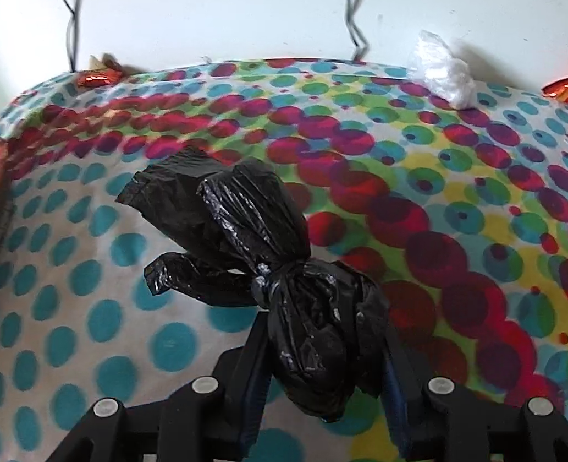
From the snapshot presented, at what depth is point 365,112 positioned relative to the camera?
0.245 m

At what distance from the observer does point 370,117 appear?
0.240 metres

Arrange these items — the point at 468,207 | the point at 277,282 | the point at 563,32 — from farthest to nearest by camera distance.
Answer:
the point at 563,32
the point at 468,207
the point at 277,282

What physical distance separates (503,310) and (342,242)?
0.089 metres

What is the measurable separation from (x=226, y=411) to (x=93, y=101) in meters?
0.393

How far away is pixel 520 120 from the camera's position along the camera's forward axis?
8.92 inches

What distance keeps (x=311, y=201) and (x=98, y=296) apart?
0.133 meters

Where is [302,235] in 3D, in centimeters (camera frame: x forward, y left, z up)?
(12.3, -0.7, -0.2)

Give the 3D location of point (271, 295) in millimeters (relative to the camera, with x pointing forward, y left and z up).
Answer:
(109, 4, -21)

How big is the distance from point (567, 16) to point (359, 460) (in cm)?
38.9

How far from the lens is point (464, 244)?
0.159 meters

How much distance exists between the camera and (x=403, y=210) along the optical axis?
180 mm

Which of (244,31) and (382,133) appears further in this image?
(244,31)

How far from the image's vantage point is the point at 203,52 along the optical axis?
1.102 feet

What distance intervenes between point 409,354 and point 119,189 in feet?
0.700

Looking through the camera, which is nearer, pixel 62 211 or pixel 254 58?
pixel 62 211

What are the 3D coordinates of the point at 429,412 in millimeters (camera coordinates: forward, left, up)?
(67, -34, -44)

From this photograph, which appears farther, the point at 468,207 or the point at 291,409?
the point at 468,207

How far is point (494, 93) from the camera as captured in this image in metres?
0.256

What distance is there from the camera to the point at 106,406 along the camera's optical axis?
0.068m

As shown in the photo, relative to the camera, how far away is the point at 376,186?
19.3 centimetres

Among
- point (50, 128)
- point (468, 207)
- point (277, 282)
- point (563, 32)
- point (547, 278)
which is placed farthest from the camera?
point (50, 128)

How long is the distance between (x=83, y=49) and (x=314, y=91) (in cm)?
33.8
